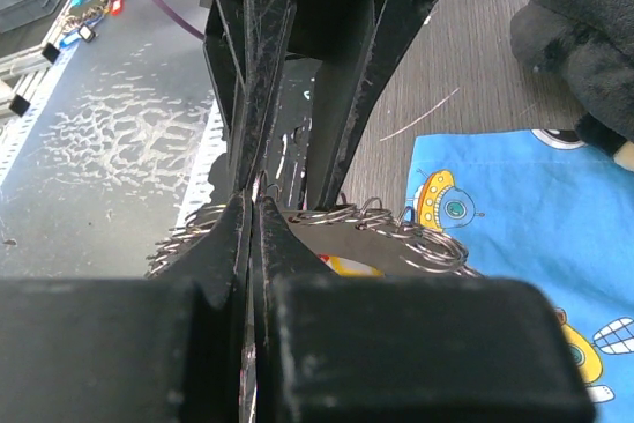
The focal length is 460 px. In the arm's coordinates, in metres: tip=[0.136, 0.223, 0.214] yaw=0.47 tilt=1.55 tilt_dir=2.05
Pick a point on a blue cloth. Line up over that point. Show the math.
Blue cloth: at (538, 203)
Going straight down, the gripper lands at: (381, 356)
Error right in the image ≈ 0.120 m
Error up in the image ≈ 0.082 m
Image right, in the arm's axes = (cos(yaw), sin(yaw)) = (cos(0.47), sin(0.47)) = (0.892, 0.453)
Image up, in the arm's axes = (-sin(yaw), cos(yaw)) = (-0.453, 0.892)
Move = error right · image right + error up · image up = 0.120 · (0.892, 0.453) + 0.082 · (-0.453, 0.892) = (0.070, 0.128) m
New position = tip + move = (0.136, 0.223) + (0.070, 0.128) = (0.206, 0.351) m
Distance to move = √(0.070² + 0.128²) = 0.146 m
Lined up to begin with (within 0.02 m)? 0.146 ≥ 0.02, so no
